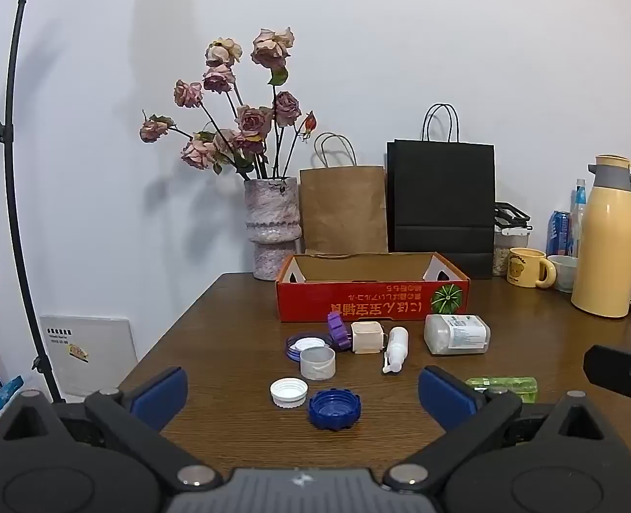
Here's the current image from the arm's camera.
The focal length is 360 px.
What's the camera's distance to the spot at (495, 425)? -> 72 mm
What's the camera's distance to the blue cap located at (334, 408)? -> 351 mm
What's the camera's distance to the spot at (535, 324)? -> 553 mm
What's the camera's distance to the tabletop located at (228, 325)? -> 608 mm
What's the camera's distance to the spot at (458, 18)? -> 802 mm
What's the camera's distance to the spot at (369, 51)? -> 842 mm
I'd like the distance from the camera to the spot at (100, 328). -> 1040 mm
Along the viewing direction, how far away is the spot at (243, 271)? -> 987 mm
